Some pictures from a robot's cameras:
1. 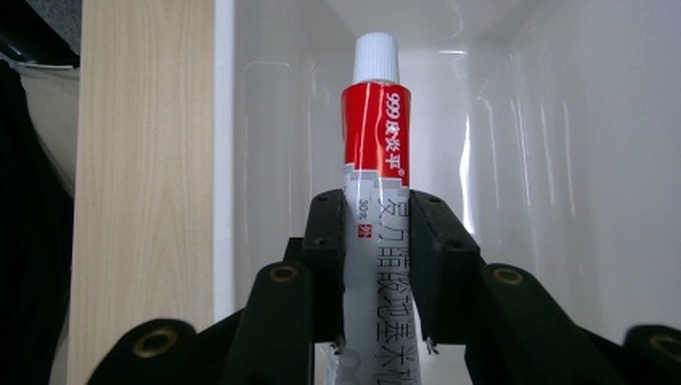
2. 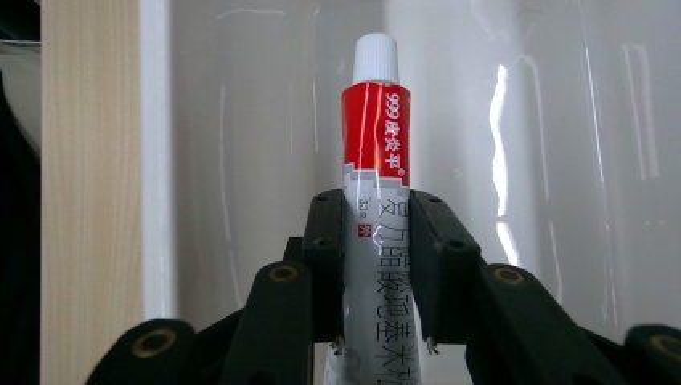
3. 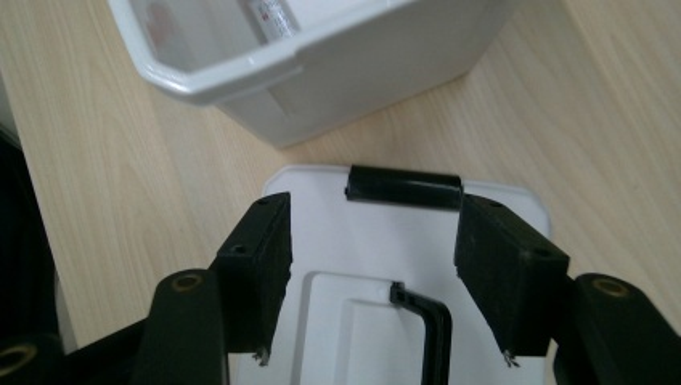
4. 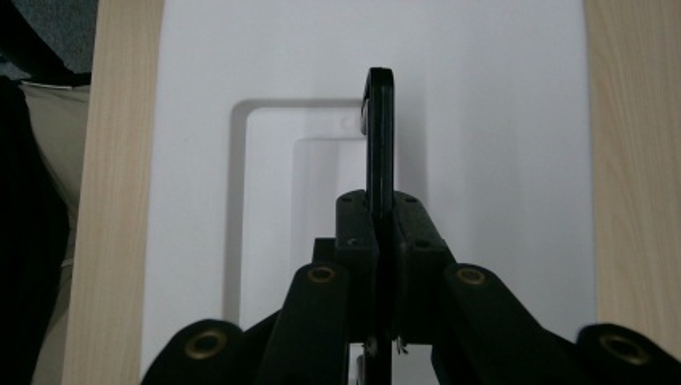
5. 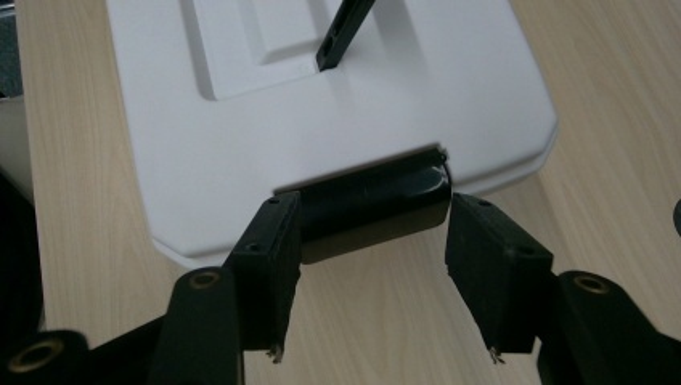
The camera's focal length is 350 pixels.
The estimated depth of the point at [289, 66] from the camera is 15.2 cm.
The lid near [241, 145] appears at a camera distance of 14.0 cm.
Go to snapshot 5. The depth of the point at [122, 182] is 29.1 cm.
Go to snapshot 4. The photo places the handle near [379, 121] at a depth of 9.4 cm.
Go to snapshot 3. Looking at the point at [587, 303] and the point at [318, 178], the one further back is the point at [318, 178].
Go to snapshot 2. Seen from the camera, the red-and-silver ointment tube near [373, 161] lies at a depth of 10.0 cm.
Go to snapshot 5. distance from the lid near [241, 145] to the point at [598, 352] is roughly 12.6 cm
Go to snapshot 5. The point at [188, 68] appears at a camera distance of 14.8 cm.
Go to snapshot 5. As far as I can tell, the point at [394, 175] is 13.5 cm from the camera.
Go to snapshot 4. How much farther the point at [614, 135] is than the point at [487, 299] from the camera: 27.0 cm.
